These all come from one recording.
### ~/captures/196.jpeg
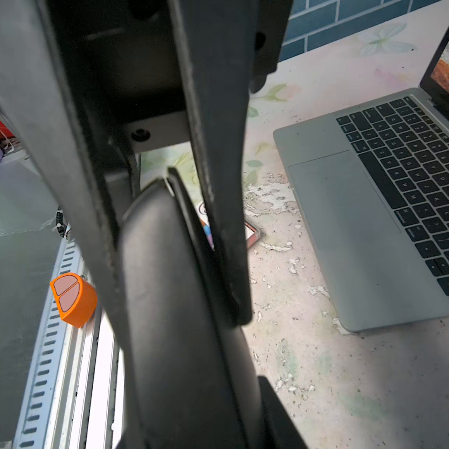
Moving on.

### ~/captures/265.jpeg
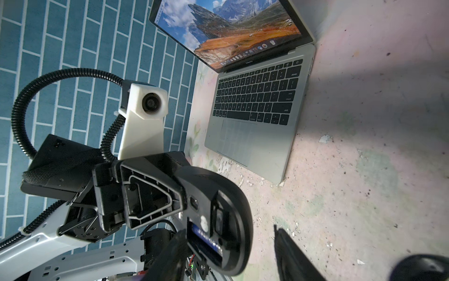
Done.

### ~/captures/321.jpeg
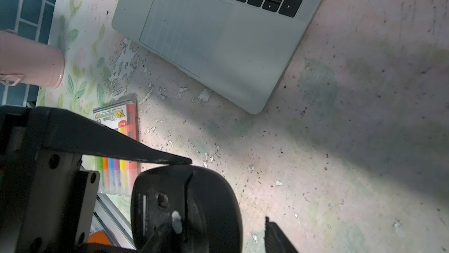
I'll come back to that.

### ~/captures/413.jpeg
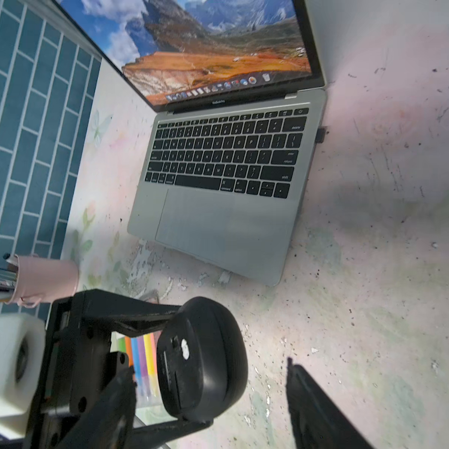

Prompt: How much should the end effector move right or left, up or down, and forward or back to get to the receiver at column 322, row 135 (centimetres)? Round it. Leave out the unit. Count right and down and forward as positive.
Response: [13, -5, 23]

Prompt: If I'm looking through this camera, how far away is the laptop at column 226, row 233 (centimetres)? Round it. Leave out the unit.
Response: 33

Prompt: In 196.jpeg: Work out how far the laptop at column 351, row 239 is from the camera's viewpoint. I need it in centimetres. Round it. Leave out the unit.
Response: 29

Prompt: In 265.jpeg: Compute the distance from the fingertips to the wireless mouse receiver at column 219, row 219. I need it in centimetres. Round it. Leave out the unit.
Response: 1

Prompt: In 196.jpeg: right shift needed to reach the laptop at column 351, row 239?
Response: Yes

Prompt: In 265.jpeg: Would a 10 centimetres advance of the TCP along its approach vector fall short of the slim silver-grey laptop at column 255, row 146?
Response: Yes

